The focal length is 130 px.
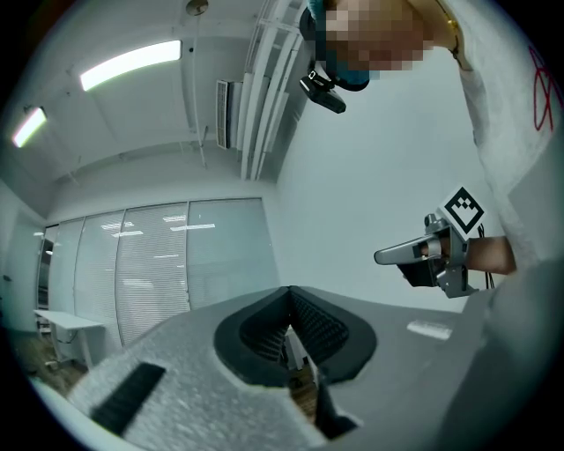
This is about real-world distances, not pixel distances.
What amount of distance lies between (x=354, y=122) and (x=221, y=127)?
5.582 ft

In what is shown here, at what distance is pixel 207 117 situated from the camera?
5.774 feet

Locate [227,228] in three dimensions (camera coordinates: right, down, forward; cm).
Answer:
(-85.3, 6.5, 189.7)

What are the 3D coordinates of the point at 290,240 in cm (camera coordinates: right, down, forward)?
(8.3, 25.4, 200.8)

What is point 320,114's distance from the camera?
109.0cm

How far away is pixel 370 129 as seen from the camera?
64.1 cm

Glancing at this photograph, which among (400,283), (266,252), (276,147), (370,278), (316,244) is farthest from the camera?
(276,147)

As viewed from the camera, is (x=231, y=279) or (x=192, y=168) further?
(x=192, y=168)

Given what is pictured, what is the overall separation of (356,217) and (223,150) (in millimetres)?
2913

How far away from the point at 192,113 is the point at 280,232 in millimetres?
2552

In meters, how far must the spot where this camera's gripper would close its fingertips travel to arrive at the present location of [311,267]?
1.469

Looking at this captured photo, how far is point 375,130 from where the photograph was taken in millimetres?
609

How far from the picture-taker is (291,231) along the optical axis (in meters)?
1.953

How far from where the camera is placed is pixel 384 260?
0.186m

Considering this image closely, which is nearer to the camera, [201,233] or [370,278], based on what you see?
[370,278]

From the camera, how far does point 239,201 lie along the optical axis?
2.160 metres

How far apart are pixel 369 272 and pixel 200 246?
1.941 meters

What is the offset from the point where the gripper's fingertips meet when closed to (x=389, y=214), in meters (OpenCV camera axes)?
(0.570, -0.108, 0.520)

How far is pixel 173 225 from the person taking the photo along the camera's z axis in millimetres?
1611

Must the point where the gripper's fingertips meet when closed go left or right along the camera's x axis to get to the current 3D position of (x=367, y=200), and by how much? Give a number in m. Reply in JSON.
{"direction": "right", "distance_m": 0.524}

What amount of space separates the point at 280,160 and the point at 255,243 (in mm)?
1531

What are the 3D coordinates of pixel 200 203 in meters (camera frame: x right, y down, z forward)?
(-1.344, -0.339, 1.903)

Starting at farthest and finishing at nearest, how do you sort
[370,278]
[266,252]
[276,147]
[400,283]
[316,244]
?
[276,147] → [266,252] → [316,244] → [370,278] → [400,283]

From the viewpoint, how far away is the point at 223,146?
1805 mm

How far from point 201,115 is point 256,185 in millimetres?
1631

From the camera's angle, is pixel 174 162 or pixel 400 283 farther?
pixel 174 162

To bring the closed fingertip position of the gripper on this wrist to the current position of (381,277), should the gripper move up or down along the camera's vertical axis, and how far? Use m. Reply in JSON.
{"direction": "down", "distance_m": 0.269}
